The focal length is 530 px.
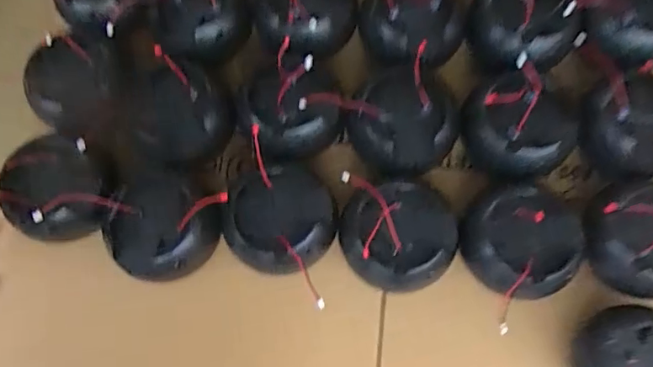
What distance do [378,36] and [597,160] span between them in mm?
302

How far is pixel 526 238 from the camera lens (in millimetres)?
575

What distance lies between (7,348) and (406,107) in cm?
60.0

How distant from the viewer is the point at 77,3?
67.0 centimetres

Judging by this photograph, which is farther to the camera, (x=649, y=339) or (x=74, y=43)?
(x=74, y=43)

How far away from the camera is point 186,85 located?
2.132 ft

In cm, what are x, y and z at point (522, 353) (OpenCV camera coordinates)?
(22.5, 19.5, 60.4)

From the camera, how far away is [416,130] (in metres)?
0.61

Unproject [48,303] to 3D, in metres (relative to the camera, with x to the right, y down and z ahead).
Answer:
(-0.365, 0.157, 0.692)

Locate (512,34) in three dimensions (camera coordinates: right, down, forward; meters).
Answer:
(0.229, -0.184, 0.648)

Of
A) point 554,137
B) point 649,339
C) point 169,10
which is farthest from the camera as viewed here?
point 169,10

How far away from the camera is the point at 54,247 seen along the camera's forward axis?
2.188 feet

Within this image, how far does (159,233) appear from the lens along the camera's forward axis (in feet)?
1.94

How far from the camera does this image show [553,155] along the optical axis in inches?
23.16

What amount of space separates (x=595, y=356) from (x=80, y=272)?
621 millimetres

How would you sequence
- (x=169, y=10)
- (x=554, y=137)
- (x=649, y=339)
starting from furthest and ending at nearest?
(x=169, y=10) → (x=554, y=137) → (x=649, y=339)

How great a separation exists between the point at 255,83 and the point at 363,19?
0.16 meters

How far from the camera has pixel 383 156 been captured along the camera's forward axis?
0.62 meters

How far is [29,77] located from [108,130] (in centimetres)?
10.1

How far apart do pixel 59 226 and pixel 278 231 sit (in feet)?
0.82

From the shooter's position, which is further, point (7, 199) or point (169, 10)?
point (169, 10)

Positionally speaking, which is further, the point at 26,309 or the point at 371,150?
the point at 26,309

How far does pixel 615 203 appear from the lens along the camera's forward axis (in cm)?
55.9
